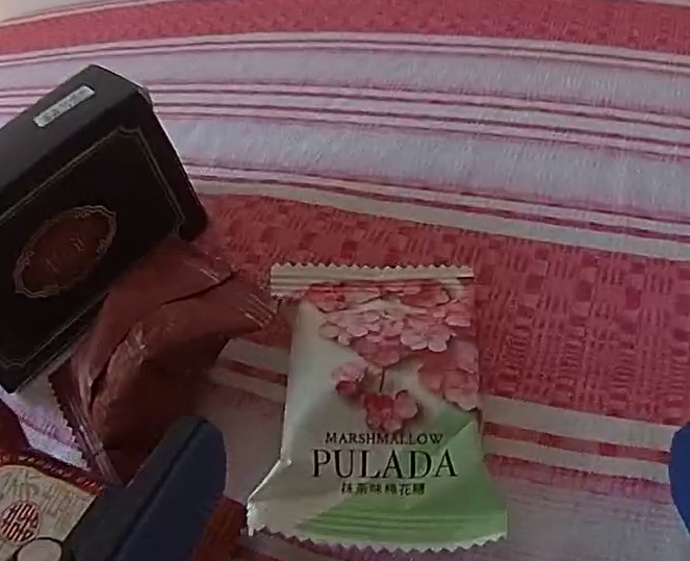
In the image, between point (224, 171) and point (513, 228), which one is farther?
point (224, 171)

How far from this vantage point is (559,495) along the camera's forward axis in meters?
0.125

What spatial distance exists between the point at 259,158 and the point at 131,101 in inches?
2.55

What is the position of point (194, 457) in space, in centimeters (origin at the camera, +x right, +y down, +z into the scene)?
(-2.5, 2.8, 9.8)

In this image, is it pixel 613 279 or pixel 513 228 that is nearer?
pixel 613 279

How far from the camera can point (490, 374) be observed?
14.9 centimetres

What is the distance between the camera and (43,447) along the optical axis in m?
0.166

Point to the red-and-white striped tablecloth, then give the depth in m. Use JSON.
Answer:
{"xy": [645, 178], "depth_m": 0.181}

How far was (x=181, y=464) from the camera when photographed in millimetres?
95

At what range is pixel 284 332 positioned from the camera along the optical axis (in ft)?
0.563

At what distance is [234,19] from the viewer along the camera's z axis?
33.0 centimetres

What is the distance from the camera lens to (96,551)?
0.074 metres

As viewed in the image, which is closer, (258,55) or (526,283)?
(526,283)

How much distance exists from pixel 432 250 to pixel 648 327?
64 mm

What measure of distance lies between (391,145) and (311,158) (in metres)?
0.029

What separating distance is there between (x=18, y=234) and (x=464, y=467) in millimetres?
129

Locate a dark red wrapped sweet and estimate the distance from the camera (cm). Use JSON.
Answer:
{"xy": [167, 333], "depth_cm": 14.7}

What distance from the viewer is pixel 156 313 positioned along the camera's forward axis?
150mm

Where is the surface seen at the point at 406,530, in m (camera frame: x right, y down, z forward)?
(0.011, 0.049, 0.119)
